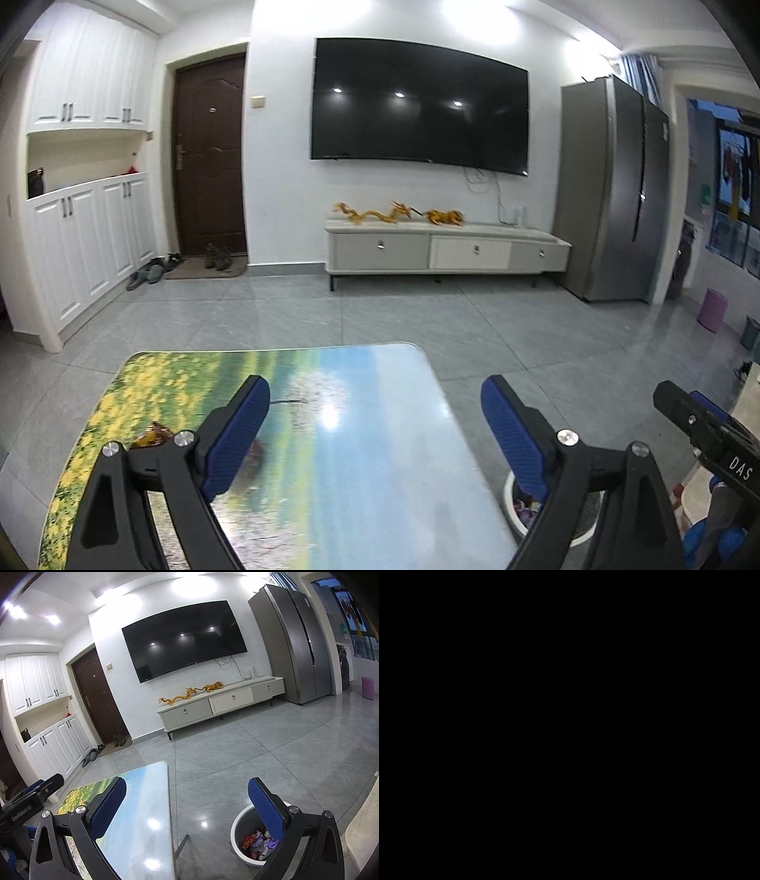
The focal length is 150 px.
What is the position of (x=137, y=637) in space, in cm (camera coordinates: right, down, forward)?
(-65.8, -131.6, 151.2)

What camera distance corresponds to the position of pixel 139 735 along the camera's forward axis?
7.116 feet

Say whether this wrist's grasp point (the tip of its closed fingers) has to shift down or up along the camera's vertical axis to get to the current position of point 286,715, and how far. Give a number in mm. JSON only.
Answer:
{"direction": "up", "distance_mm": 306}

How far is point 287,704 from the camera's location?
1.728 m

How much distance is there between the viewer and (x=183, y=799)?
0.940 metres

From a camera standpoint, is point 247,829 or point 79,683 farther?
point 79,683

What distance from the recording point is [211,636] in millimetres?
1588

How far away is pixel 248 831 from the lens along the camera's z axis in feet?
1.516

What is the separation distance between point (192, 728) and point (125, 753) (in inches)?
41.06

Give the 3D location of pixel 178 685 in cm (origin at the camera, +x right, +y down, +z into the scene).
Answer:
(-12.3, -69.6, 189.3)

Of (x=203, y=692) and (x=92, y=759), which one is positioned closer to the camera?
(x=203, y=692)

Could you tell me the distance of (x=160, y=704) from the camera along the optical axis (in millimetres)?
1899

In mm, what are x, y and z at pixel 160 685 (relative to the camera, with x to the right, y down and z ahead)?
(-362, -694, 1878)

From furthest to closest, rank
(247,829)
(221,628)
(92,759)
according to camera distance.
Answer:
(92,759) > (221,628) > (247,829)

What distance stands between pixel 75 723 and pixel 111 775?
1.584 meters

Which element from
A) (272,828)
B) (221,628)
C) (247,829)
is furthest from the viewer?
(221,628)

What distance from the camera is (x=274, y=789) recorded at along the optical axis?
2.415ft

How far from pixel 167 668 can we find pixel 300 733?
172.3 centimetres

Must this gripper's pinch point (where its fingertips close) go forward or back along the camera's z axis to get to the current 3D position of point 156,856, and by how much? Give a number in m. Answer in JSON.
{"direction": "forward", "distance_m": 0.083}

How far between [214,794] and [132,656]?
185.3 centimetres

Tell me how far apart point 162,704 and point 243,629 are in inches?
65.84

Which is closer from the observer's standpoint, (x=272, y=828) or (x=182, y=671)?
(x=272, y=828)

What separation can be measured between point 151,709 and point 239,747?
132.4 centimetres

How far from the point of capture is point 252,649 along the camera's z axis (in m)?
1.728

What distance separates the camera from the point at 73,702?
2176 mm

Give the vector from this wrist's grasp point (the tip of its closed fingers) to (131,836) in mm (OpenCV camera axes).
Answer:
(-136, 202, 140)

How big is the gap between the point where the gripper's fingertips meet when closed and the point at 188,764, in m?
1.181
